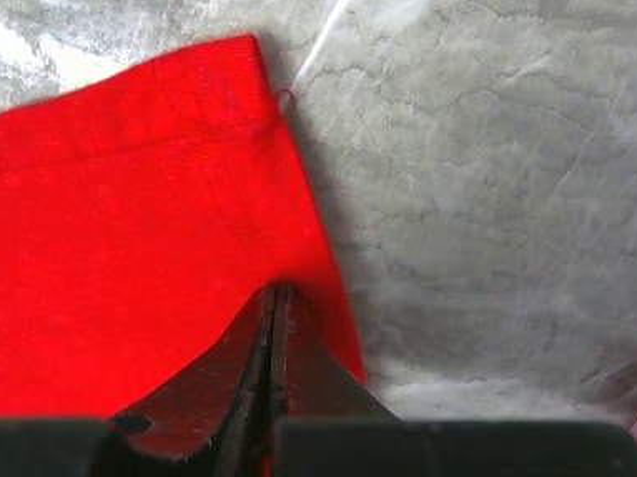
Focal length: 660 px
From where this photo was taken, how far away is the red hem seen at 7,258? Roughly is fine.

about 0.17 m

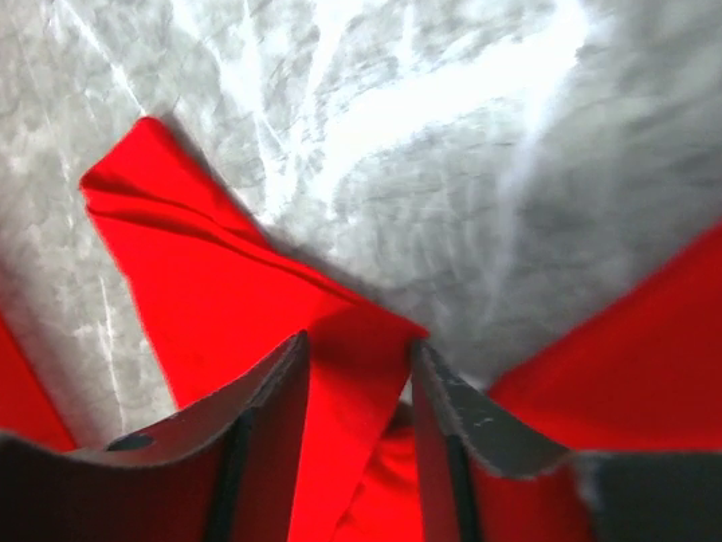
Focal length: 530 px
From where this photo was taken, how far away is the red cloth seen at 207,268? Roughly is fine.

about 0.17 m

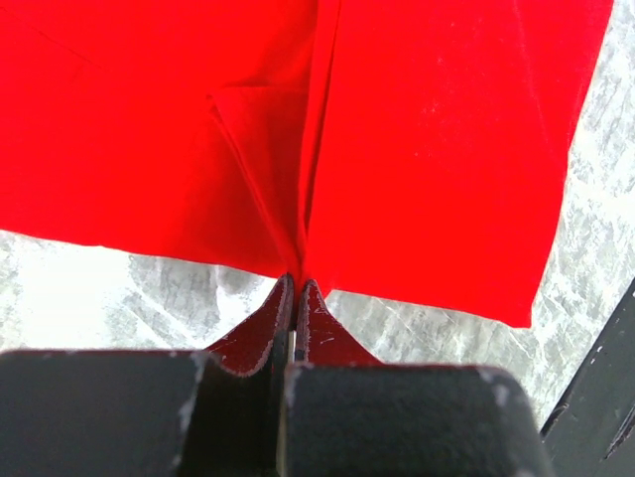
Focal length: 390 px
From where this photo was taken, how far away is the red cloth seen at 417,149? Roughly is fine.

about 0.21 m

